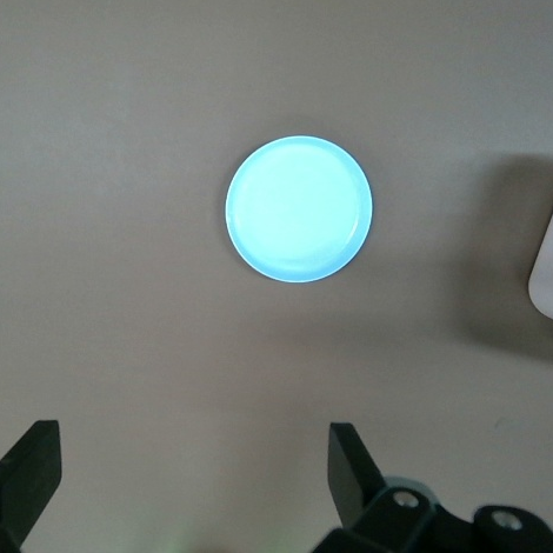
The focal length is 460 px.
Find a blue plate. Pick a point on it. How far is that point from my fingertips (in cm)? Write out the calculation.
Where the fingertips would meet: at (193, 448), depth ≈ 16.4 cm
Blue plate: at (298, 197), depth ≈ 58.8 cm
Ahead = object depth − fingertip depth = 58.8 − 16.4 = 42.4 cm
Right of the fingertips ≈ 10.8 cm
Down from the fingertips ≈ -16.3 cm
Total distance = √(ahead² + right² + down²) = √(42.4² + 10.8² + (-16.3)²) = 46.7 cm
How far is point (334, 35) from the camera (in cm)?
56.1
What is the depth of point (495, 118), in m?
0.566
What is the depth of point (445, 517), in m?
0.106
